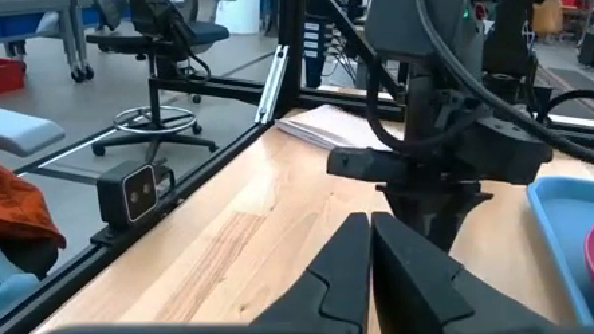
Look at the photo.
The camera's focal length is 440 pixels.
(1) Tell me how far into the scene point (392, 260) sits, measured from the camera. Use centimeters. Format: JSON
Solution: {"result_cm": 8.1}
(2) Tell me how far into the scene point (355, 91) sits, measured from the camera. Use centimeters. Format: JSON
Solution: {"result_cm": 81.2}
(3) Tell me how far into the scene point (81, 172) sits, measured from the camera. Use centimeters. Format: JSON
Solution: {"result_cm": 228.3}
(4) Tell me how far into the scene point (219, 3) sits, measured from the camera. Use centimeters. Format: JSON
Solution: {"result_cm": 489.8}
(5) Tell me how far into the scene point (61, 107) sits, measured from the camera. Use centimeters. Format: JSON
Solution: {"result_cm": 307.0}
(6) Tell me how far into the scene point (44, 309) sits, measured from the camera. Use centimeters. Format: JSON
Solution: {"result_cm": 30.5}
